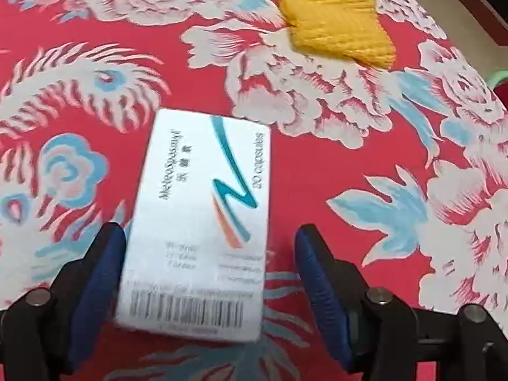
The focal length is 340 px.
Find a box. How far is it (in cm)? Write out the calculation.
Location: (198, 239)
Endpoints: (133, 216), (266, 235)
Span in the image = sqrt((266 - 133)**2 + (235 - 216)**2) = 134 px
Physical span ~ 5.1 cm
Depth = focal length * physical span / span in the image = 340 * 5.1 / 134 = 12.9 cm
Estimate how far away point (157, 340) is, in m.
0.112
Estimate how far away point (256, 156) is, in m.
0.145
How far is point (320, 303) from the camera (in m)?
0.090
